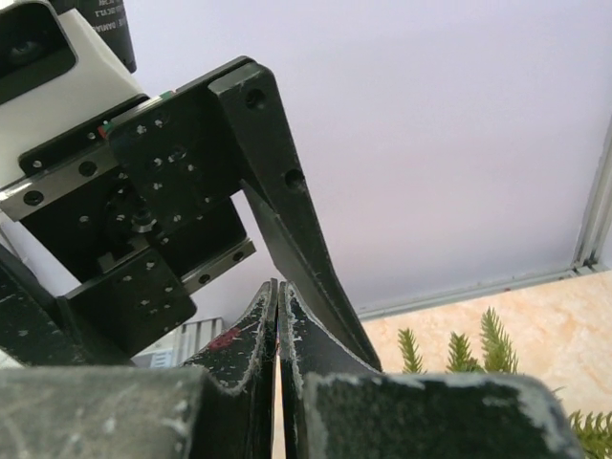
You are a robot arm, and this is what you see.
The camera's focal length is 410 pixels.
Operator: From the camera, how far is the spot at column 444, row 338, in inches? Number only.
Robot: 27.5
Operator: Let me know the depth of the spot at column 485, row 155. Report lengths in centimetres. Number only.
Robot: 68.5
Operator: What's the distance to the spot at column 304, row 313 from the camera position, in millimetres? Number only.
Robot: 109
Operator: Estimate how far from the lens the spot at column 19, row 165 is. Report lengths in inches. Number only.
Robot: 5.3
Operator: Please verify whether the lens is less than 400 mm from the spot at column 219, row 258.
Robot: Yes.
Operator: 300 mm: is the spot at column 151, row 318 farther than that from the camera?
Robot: No.
